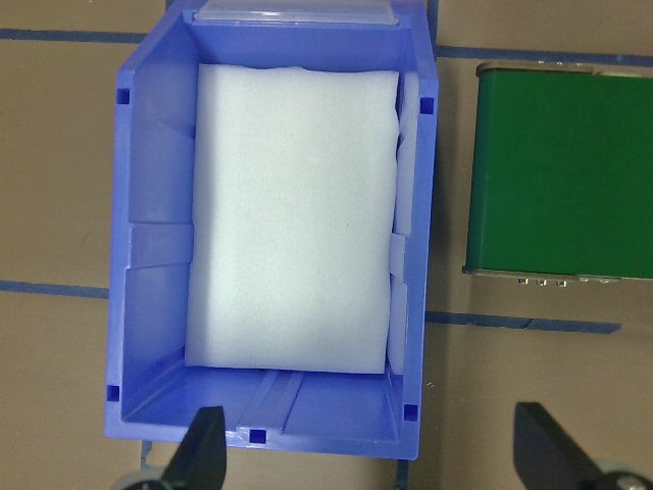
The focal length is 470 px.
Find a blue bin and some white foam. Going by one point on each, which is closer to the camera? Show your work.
Blue bin: at (287, 410), depth ≈ 32.6 cm
White foam: at (293, 194), depth ≈ 38.9 cm
Compare the depths: 32.6 < 38.9
Answer: blue bin
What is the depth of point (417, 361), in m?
0.290
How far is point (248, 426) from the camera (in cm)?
30.1
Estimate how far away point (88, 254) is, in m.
0.437
